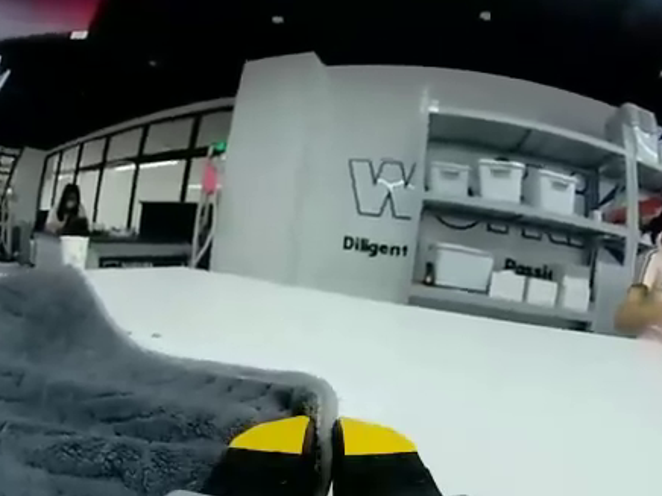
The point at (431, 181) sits one hundred ninety-eight centimetres from the camera.
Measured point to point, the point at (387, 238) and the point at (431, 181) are sixty-eight centimetres apart.
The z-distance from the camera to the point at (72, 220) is two hundred twenty-eight centimetres.
